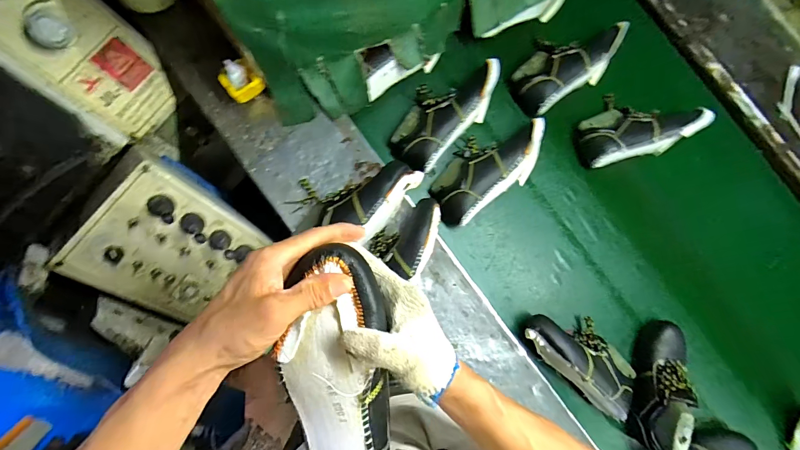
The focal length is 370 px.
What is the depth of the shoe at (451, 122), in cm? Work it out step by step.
Edges: (394, 156), (499, 58)
Actual span across the view ≈ 30.8 cm
Apparent span = √((499 − 394)² + (156 − 58)²) = 144 px
Depth = focal length × actual span ÷ apparent span = 370 × 30.8 ÷ 144 = 79.1 cm
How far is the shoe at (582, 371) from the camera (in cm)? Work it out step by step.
Edges: (527, 318), (627, 418)
Actual span across the view ≈ 29.8 cm
Apparent span = √((627 − 527)² + (418 − 318)²) = 141 px
Depth = focal length × actual span ÷ apparent span = 370 × 29.8 ÷ 141 = 78.2 cm
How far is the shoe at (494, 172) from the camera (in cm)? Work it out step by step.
Edges: (430, 196), (544, 118)
Actual span across the view ≈ 29.8 cm
Apparent span = √((544 − 430)² + (196 − 118)²) = 138 px
Depth = focal length × actual span ÷ apparent span = 370 × 29.8 ÷ 138 = 79.9 cm
